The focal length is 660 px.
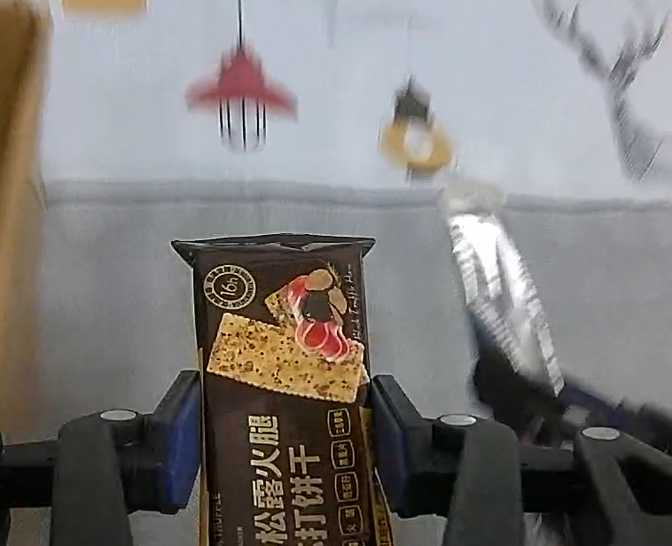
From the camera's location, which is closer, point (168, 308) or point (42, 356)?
point (42, 356)

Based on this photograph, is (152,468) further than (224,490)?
No

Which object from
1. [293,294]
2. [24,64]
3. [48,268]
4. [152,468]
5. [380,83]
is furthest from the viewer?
[380,83]

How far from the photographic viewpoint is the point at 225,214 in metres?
0.402

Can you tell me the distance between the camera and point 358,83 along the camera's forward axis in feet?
1.527

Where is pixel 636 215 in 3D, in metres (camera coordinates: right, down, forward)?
(0.261, -0.046, 0.530)

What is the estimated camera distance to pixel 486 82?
0.508 meters

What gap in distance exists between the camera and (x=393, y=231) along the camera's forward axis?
429mm

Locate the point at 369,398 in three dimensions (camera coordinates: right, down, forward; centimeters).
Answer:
(0.7, 2.7, 13.9)

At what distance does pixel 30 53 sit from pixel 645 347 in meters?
0.434

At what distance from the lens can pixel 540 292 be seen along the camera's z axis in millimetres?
441

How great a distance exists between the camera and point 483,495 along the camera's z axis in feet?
0.265

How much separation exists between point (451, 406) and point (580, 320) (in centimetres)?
13.4

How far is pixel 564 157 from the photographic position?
52.6cm

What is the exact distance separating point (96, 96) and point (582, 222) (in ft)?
1.236

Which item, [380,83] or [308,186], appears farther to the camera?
[380,83]

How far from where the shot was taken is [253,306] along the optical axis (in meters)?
0.149

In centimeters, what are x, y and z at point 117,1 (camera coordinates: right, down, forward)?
(-14.7, -18.3, 40.3)

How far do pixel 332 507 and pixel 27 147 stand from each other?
186 mm

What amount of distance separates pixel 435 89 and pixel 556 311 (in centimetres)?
19.1

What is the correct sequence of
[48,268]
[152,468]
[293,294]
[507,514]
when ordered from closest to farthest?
[507,514] → [152,468] → [293,294] → [48,268]

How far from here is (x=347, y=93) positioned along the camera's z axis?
1.512 ft

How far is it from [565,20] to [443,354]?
1.145 ft
